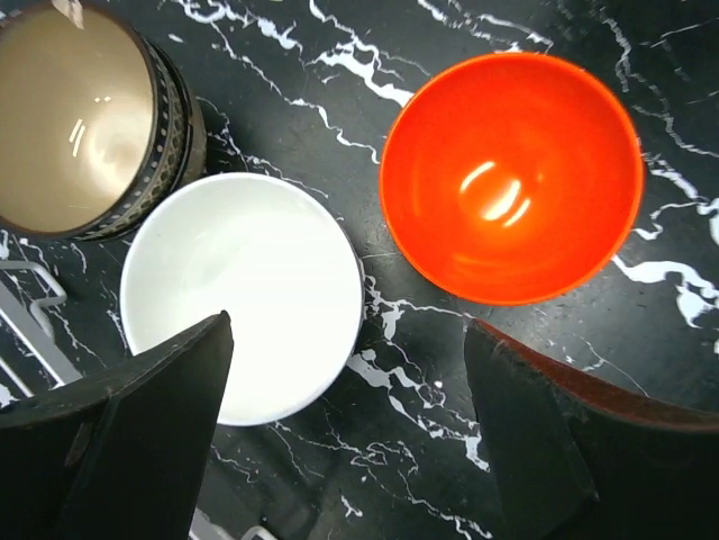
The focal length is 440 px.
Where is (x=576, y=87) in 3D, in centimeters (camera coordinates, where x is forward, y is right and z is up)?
(19.2, 9.9, 8.2)

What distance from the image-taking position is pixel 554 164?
21.6cm

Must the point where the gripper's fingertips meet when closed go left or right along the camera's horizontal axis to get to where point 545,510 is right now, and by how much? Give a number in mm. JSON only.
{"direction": "right", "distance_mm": 41}

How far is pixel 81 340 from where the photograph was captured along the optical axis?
11.27 inches

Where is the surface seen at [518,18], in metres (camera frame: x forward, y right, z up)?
(0.246, 0.094, 0.143)

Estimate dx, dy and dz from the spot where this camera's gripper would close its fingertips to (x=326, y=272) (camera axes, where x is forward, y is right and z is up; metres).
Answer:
(0.048, -0.009, 0.019)

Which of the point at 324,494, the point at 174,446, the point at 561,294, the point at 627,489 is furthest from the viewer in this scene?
the point at 324,494

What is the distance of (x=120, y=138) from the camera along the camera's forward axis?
24.3cm

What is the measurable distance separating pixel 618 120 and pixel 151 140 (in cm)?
20.1

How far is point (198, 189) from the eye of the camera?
0.204m

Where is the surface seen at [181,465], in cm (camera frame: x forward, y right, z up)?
(10.9, -4.2, -4.8)

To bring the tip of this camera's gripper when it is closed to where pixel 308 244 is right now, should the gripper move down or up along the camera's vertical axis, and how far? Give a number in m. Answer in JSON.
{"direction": "up", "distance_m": 0.032}

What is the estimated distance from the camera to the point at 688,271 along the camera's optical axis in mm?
232

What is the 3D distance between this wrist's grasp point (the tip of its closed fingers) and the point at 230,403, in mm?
85

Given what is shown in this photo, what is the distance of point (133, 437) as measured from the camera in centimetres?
8.5

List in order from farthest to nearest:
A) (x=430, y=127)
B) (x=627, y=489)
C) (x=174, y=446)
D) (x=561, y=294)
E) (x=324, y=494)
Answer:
1. (x=324, y=494)
2. (x=430, y=127)
3. (x=561, y=294)
4. (x=174, y=446)
5. (x=627, y=489)

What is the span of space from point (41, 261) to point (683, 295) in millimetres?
390

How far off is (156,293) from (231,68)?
0.152 metres

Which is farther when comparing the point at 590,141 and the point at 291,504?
the point at 291,504

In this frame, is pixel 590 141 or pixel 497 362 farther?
pixel 590 141

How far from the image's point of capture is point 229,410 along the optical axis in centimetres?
20.1

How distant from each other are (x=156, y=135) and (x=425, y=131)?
0.122m

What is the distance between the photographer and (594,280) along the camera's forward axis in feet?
0.785

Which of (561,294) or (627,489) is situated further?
(561,294)

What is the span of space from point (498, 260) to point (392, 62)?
0.132 m

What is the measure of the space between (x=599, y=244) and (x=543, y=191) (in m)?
0.042

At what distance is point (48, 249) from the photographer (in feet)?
0.952
